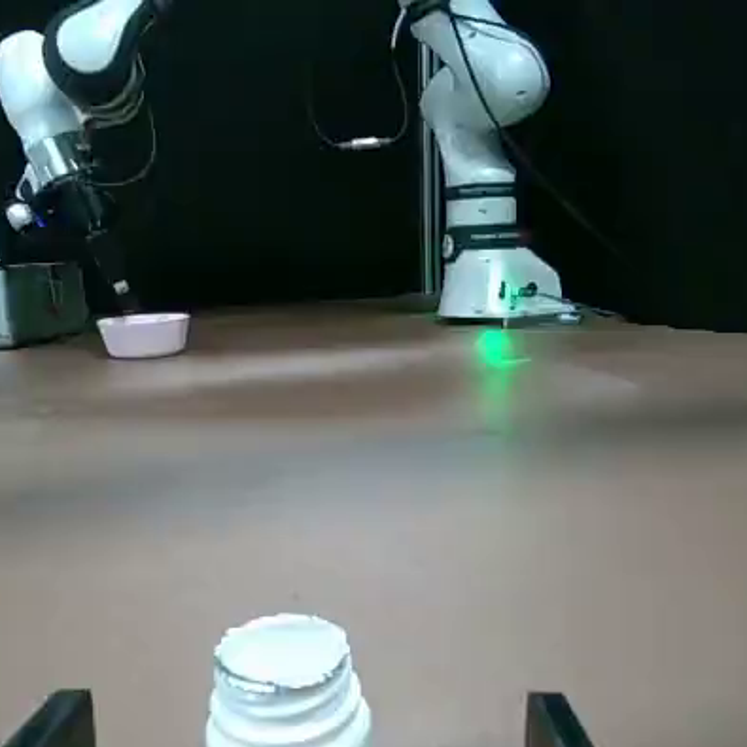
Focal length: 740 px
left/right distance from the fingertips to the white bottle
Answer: 0.4 centimetres to the left.
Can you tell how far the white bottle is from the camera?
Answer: About 13.7 centimetres.
